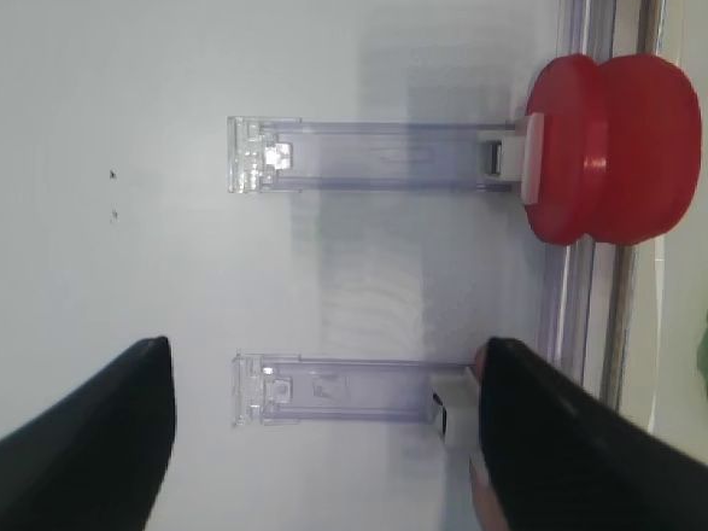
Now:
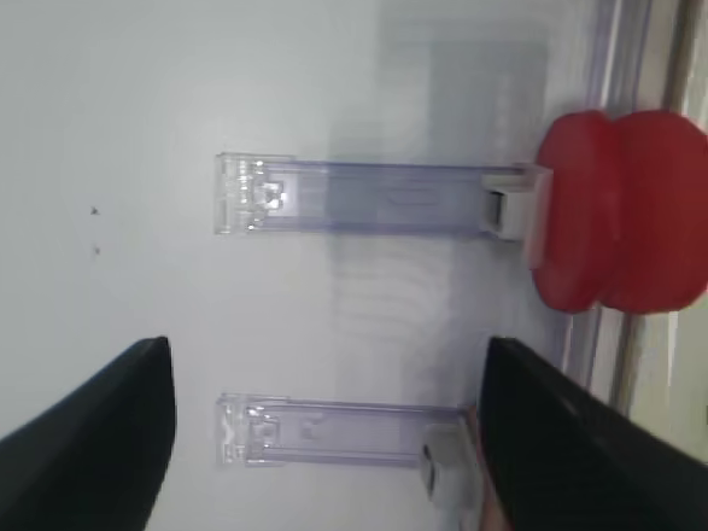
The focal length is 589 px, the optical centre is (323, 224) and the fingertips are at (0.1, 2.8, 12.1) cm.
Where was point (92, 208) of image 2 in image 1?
[109, 171]
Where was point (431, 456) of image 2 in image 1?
[441, 402]
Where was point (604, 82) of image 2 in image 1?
[584, 41]
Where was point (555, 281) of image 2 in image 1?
[549, 217]
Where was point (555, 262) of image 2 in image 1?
[549, 198]
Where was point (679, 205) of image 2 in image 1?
[662, 133]
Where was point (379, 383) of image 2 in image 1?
[384, 336]
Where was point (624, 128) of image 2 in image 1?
[609, 70]
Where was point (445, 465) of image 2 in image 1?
[456, 407]
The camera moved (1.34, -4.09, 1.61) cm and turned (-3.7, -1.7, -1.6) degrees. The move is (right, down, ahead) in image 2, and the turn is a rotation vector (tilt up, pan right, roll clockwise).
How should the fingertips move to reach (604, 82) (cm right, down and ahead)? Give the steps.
Same point in image 1: (584, 41)
Lens distortion: small
Corrected for the turn = (584, 41) rotated by (3.7, 1.7, 1.6) degrees = (617, 3)
Disparity in y = 3 − 82 = -79 px
Pixels from centre = 3 − 224 = -221 px
Depth = (focal length × move down − pixels from centre × move ahead) / disparity = (589 × (-4.09) − (-221) × 1.61) / (-79) = (-2409.01 − (-355.81)) / (-79) = -2053.2 / (-79) = 26.0 cm
Right of the camera ≈ 12.2 cm
Down from the camera ≈ -6.2 cm
From the fingertips = (right, down, depth) − fingertips = (12.2, -6.2, 26.0) − (0.1, 2.8, 12.1) = (12.1, -9.0, 13.9) cm
Would closing now pinch that exact spot? no
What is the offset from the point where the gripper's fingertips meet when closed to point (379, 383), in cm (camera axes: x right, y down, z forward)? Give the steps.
Same point in image 1: (384, 336)
Lens distortion: small
Corrected for the turn = (384, 336) rotated by (3.7, 1.7, 1.6) degrees = (398, 299)
Disparity in y = 299 − 383 = -84 px
Pixels from centre = 299 − 224 = 75 px
Depth = (focal length × move down − pixels from centre × move ahead) / disparity = (589 × (-4.09) − 75 × 1.61) / (-84) = (-2409.01 − 120.75) / (-84) = -2529.76 / (-84) = 30.1 cm
Right of the camera = (x − centre x) × depth / focal length = (379 − 323) × 30.1 / 589 = 2.9 cm
Down from the camera = (y − centre y) × depth / focal length = (383 − 224) × 30.1 / 589 = 8.1 cm
From the fingertips = (right, down, depth) − fingertips = (2.9, 8.1, 30.1) − (0.1, 2.8, 12.1) = (2.8, 5.3, 18.0) cm
Would closing now pinch that exact spot? no
